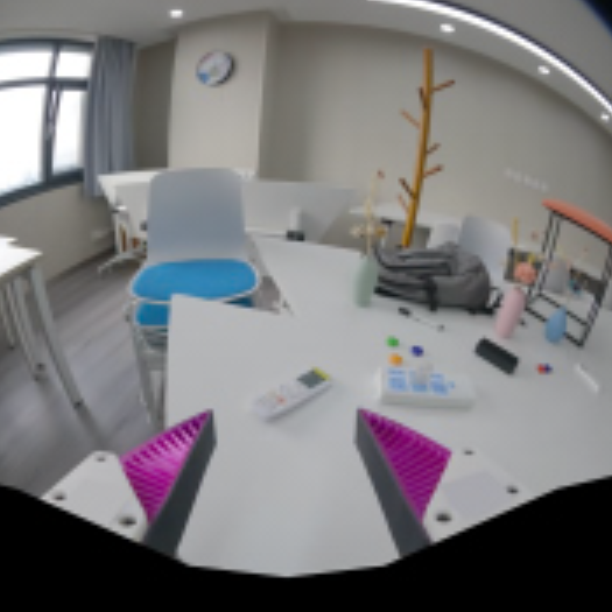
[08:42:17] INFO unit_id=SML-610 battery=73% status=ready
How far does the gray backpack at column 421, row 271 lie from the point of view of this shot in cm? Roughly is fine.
Around 94 centimeters
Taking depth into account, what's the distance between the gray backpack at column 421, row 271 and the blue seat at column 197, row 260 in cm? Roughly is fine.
Around 89 centimeters
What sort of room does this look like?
An office or classroom
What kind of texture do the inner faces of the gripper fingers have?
Ridged, with parallel ribs
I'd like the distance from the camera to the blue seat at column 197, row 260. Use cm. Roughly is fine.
Around 123 centimeters
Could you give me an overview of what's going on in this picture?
A two-fingered gripper is held over a white table in a bright room with a window and a wall clock. On the table are a remote-like device, a white box with blue markings, a gray backpack, some vases and a few small colored objects. A chair and a tall wooden stand with branches are also in view.
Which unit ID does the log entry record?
SML-610
